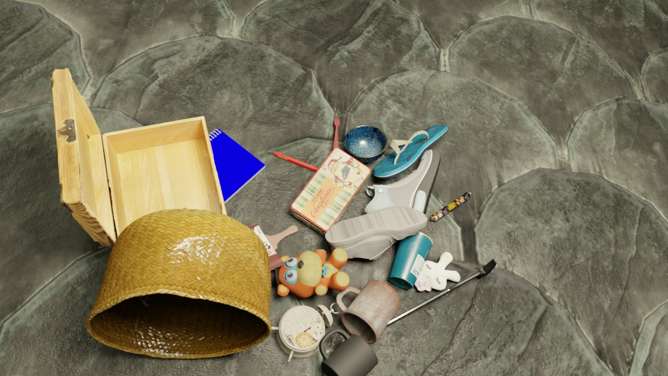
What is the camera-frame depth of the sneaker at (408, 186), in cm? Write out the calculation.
Edges: (366, 187), (432, 187)
Real size parallel to the image plane ~ 16.9 cm
Apparent size = 432 - 366 = 66 px
Focal length ~ 480 px
Distance = focal length * real size / apparent size = 480 * 16.9 / 66 = 122.9 cm
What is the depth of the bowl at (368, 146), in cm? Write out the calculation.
Edges: (343, 143), (387, 143)
Real size parallel to the image plane ~ 11.5 cm
Apparent size = 387 - 343 = 44 px
Distance = focal length * real size / apparent size = 480 * 11.5 / 44 = 125.5 cm
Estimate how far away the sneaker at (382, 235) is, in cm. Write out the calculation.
Edges: (331, 247), (427, 219)
Real size parallel to the image plane ~ 23.3 cm
Apparent size = sqrt((427 - 331)**2 + (247 - 219)**2) = 100 px
Distance = focal length * real size / apparent size = 480 * 23.3 / 100 = 111.8 cm
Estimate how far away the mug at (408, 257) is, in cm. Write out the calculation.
Edges: (421, 232), (396, 286)
Real size parallel to the image plane ~ 13.8 cm
Apparent size = sqrt((421 - 396)**2 + (286 - 232)**2) = 60 px
Distance = focal length * real size / apparent size = 480 * 13.8 / 60 = 110.4 cm
